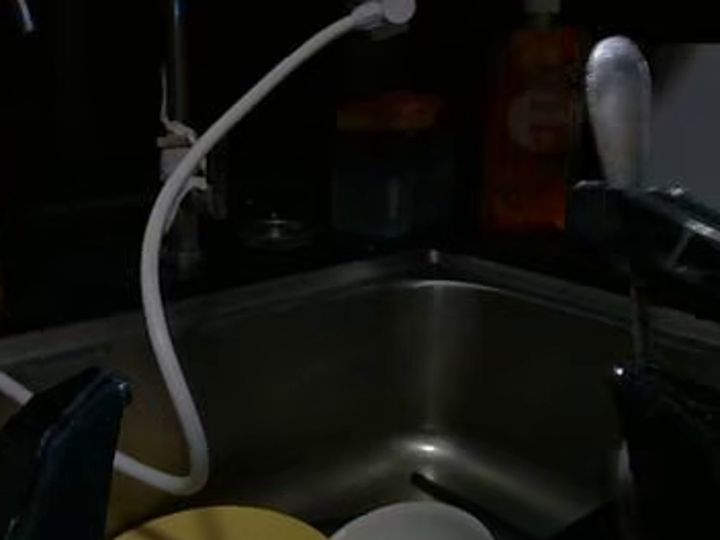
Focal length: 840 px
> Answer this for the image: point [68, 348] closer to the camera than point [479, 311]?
yes
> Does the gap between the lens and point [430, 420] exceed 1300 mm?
no
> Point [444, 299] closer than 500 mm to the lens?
no
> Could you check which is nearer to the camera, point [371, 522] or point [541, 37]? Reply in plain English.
Between point [371, 522] and point [541, 37], the one closer to the camera is point [371, 522].
